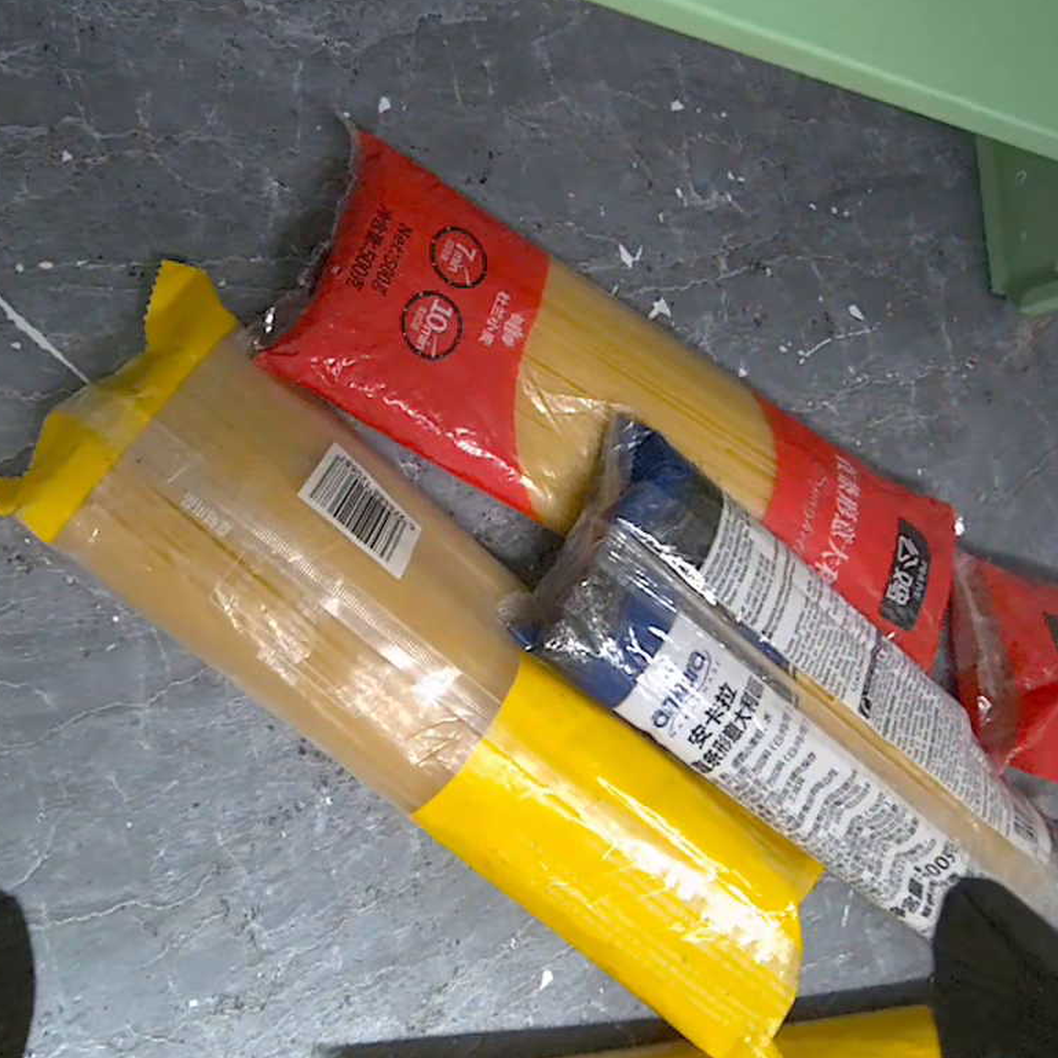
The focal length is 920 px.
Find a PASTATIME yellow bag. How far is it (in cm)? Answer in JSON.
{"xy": [198, 484], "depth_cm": 26.1}
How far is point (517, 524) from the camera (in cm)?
33.6
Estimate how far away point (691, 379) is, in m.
0.34
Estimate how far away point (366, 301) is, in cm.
29.6
